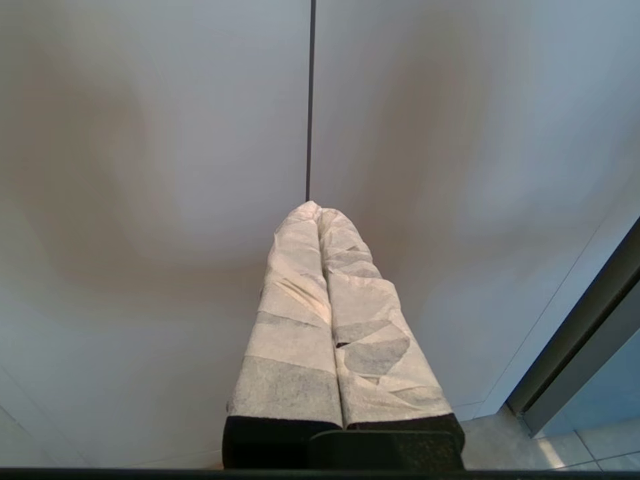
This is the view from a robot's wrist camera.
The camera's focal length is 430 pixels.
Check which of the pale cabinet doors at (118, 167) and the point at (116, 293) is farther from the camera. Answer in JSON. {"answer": "point at (116, 293)"}
